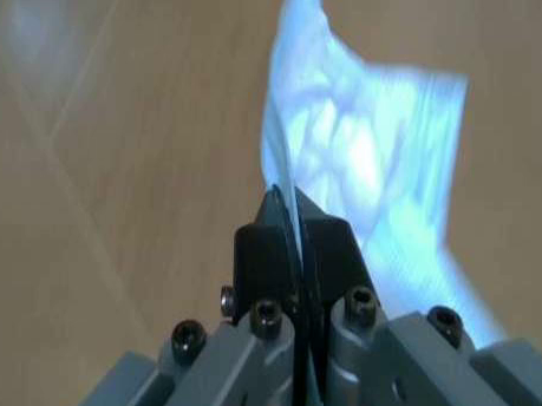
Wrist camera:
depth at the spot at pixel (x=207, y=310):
7.0 inches
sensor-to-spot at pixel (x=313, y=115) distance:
7.8 inches
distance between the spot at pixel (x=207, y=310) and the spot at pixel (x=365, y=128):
4.1 inches
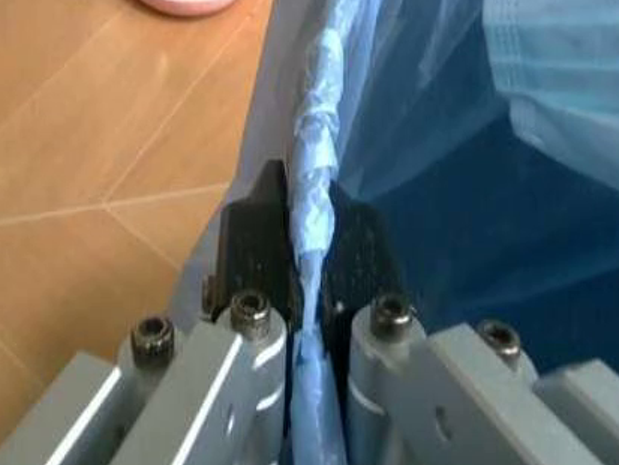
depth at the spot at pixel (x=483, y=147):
9.0 inches
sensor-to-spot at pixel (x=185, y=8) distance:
24.6 inches
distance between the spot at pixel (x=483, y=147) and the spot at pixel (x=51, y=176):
17.7 inches
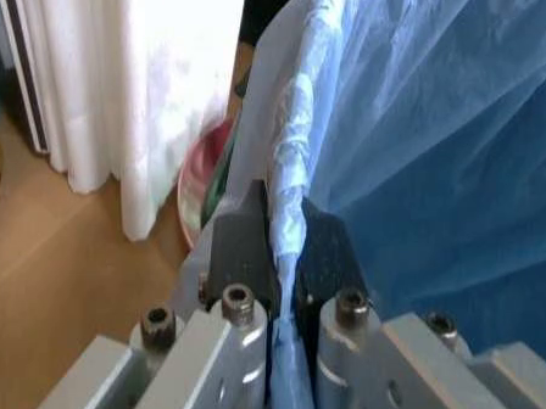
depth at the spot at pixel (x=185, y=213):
18.9 inches
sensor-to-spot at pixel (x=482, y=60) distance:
7.7 inches
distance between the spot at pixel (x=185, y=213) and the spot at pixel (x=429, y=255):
11.9 inches
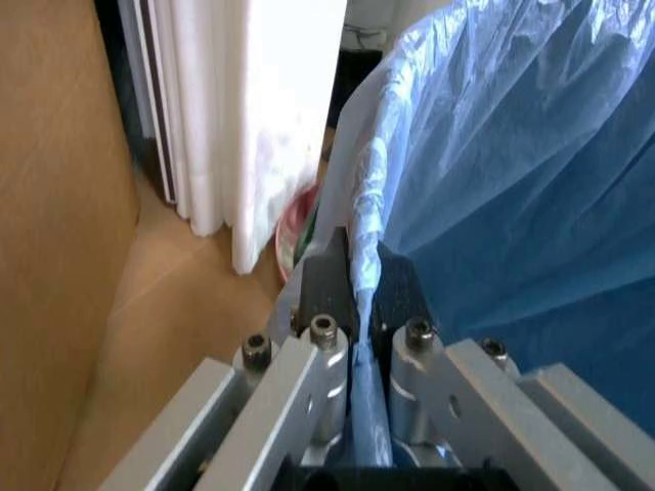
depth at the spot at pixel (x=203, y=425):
2.8 inches
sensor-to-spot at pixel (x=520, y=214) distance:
8.4 inches
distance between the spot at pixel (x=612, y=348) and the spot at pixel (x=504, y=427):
8.4 inches
